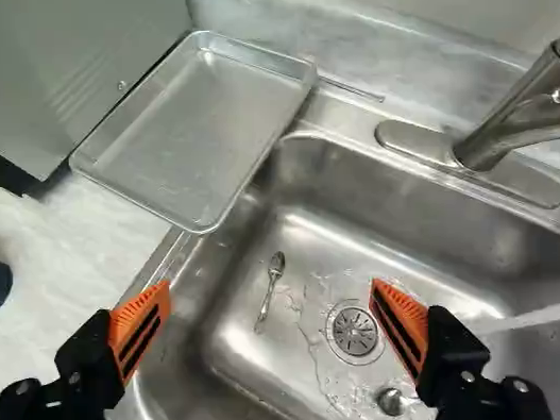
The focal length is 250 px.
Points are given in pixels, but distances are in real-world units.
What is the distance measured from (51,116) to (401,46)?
45.7 cm

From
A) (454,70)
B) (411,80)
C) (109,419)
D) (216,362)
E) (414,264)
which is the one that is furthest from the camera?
(414,264)

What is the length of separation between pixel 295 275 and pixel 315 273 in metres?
0.04

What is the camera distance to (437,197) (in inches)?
14.91

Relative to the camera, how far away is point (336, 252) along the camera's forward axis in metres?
0.52

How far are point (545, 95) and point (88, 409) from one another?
0.41 metres

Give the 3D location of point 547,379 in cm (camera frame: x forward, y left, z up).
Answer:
(35.7, -39.4, -24.8)

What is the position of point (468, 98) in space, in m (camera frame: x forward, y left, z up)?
(0.382, -0.267, 0.158)

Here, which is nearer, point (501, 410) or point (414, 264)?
point (501, 410)

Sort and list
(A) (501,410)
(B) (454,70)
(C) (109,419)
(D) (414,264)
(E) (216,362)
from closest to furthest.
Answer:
(A) (501,410) < (C) (109,419) < (B) (454,70) < (E) (216,362) < (D) (414,264)

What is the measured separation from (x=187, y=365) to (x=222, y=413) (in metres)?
0.09

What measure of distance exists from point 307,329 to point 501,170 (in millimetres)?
392

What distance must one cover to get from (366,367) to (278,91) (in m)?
0.50

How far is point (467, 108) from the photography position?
392 mm

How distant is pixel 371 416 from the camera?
414mm

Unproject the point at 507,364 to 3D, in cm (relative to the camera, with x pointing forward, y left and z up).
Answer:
(41.9, -38.4, -26.1)

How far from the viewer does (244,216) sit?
15.64 inches

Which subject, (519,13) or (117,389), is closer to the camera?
(117,389)

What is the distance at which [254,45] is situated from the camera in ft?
1.44

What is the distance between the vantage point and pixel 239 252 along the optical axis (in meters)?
0.45

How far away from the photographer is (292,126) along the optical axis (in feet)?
1.31

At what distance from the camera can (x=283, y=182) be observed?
17.73 inches

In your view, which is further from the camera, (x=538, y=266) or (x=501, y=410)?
(x=538, y=266)
